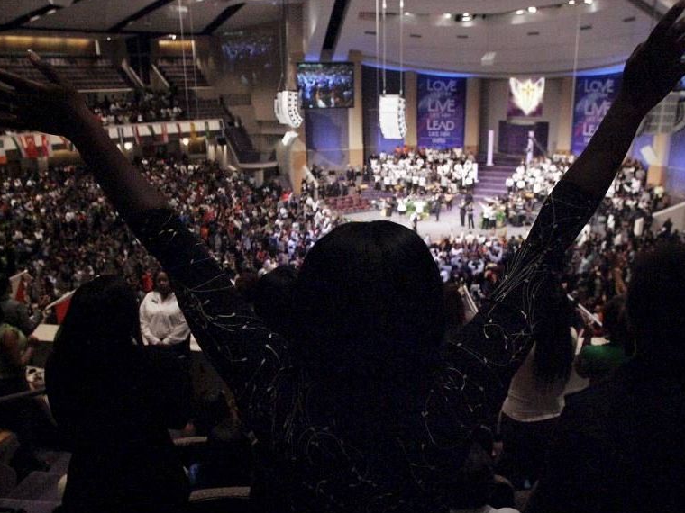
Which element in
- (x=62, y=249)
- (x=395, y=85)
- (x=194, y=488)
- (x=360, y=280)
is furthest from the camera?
(x=395, y=85)

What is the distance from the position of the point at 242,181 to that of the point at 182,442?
18.1 metres

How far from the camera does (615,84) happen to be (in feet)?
60.7

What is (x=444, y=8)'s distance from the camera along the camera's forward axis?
14977mm

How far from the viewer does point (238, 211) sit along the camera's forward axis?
14700 millimetres

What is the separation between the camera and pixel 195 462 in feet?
5.56

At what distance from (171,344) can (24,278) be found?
516 cm

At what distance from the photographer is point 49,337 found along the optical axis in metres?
4.02

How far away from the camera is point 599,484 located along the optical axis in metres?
0.65

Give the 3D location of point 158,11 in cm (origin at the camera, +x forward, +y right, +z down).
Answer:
(1977, -622, -833)

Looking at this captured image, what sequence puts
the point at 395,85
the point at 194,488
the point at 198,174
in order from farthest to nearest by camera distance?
the point at 395,85 > the point at 198,174 > the point at 194,488

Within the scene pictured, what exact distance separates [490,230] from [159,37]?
17.6 m

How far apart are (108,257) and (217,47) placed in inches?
663

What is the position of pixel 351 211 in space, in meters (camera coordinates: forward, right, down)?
(18.26, 0.29, -1.46)

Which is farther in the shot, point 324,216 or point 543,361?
point 324,216

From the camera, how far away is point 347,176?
66.4 feet

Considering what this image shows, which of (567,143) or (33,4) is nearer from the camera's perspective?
(33,4)

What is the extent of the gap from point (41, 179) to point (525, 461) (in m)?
18.2

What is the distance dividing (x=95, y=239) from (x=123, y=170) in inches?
446

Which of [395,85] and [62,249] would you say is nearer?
[62,249]

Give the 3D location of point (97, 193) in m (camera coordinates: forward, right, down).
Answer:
(14.71, -6.11, -1.59)

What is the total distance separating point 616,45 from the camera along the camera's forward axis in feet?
52.0

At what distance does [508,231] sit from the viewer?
637 inches
